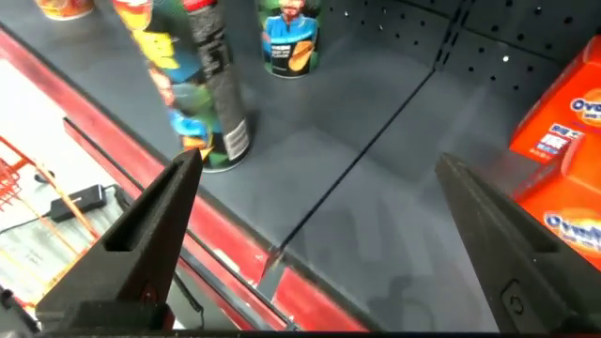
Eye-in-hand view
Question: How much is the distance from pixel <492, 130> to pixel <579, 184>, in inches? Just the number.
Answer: 6.7

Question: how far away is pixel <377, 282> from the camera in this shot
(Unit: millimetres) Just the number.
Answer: 231

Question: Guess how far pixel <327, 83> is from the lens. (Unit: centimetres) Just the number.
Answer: 35.9

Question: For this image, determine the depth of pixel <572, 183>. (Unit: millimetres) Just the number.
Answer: 170

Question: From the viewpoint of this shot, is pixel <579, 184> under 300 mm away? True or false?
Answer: True.

